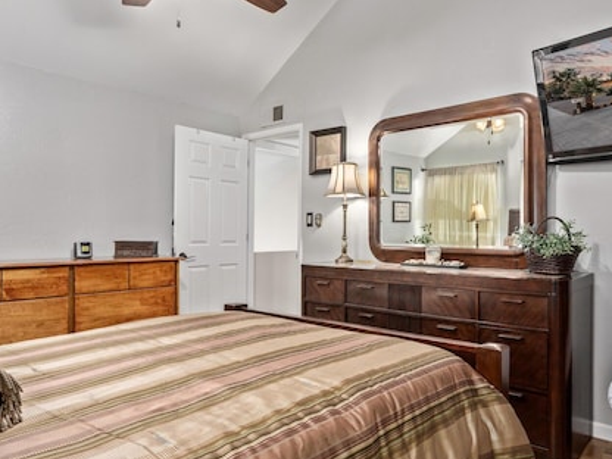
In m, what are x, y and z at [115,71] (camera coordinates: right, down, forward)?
(-1.52, -1.28, 4.13)

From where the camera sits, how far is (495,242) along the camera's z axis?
296 cm

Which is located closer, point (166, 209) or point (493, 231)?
point (493, 231)

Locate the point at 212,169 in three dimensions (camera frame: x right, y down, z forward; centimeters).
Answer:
(-86, -56, 467)

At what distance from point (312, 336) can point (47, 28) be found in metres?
3.16

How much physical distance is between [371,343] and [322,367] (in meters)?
0.33

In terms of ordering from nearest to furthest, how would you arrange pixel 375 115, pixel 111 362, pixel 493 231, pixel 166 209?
pixel 111 362, pixel 493 231, pixel 375 115, pixel 166 209

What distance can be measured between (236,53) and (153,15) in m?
0.76

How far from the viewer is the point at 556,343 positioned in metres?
2.17

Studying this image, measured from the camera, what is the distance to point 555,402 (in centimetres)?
216

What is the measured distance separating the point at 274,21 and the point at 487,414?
3656mm

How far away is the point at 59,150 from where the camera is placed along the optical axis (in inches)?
156

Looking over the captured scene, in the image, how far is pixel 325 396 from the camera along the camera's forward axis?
3.76 ft

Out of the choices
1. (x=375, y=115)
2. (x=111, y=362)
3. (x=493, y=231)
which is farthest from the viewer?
(x=375, y=115)

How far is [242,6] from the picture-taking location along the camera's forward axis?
3913 mm

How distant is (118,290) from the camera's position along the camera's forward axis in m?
3.85

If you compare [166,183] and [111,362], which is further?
[166,183]

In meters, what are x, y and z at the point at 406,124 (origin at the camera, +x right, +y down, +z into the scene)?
(0.75, -0.77, 3.45)

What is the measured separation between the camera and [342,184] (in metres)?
3.66

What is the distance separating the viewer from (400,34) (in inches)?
142

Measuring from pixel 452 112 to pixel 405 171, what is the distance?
55 cm

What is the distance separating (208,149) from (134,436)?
3.90 m

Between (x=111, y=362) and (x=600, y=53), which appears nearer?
(x=111, y=362)
